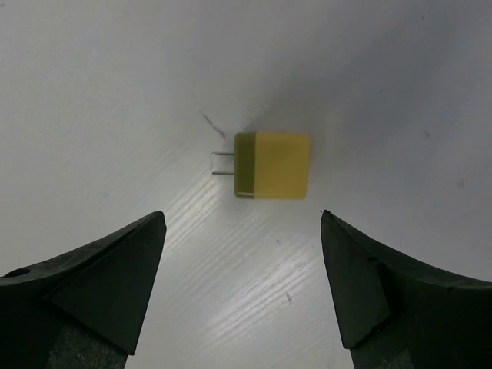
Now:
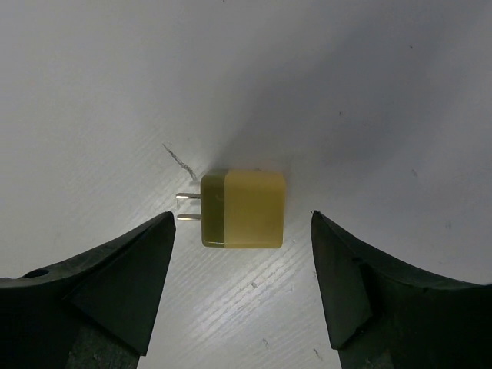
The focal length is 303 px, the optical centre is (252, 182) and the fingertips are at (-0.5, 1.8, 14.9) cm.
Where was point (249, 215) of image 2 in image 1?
[276, 169]
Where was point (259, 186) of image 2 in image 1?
[286, 143]
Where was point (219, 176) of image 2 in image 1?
[250, 136]
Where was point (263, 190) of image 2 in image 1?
[289, 146]
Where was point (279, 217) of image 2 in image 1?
[304, 172]
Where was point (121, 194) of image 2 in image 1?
[162, 156]
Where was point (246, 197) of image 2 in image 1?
[274, 152]
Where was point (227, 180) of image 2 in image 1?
[257, 139]
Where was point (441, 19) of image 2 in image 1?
out of view
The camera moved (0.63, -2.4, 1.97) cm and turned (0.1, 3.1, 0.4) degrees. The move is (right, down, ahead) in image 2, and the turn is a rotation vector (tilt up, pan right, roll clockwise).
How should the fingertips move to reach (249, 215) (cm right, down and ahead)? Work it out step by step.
Match in image 1: (276, 169)
Lens distortion: small
Corrected for the turn = (276, 169) rotated by (-0.1, -3.1, -0.4) degrees = (259, 169)
Shift in y = 169 - 215 = -46 px
Pixels from centre = 169 - 182 = -13 px
Depth = (focal length · move down - pixels from centre · move ahead) / shift = (303 · (-2.4) - (-13) · 1.97) / (-46) = (-727.2 - (-25.61)) / (-46) = -701.59 / (-46) = 15.3 cm
Right of the camera = (x - centre x) · depth / focal length = (249 - 252) · 15.3 / 303 = -0.2 cm
Down from the camera = (y - centre y) · depth / focal length = (215 - 182) · 15.3 / 303 = 1.7 cm
From the fingertips = (right, down, depth) - fingertips = (-0.2, 1.7, 15.3) - (-0.5, 1.8, 14.9) = (0.3, -0.1, 0.4) cm
Would closing now pinch that exact spot? yes
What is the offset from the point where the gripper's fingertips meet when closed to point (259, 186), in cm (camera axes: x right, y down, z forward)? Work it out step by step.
Match in image 1: (286, 143)
Lens distortion: small
Corrected for the turn = (286, 143) rotated by (-0.1, -3.1, -0.4) degrees = (269, 144)
Shift in y = 144 - 186 = -42 px
Pixels from centre = 144 - 182 = -38 px
Depth = (focal length · move down - pixels from centre · move ahead) / shift = (303 · (-2.4) - (-38) · 1.97) / (-42) = (-727.2 - (-74.86)) / (-42) = -652.34 / (-42) = 15.5 cm
Right of the camera = (x - centre x) · depth / focal length = (259 - 252) · 15.5 / 303 = 0.4 cm
Down from the camera = (y - centre y) · depth / focal length = (186 - 182) · 15.5 / 303 = 0.2 cm
From the fingertips = (right, down, depth) - fingertips = (0.4, 0.2, 15.5) - (-0.5, 1.8, 14.9) = (0.9, -1.6, 0.6) cm
Would closing now pinch that exact spot? no
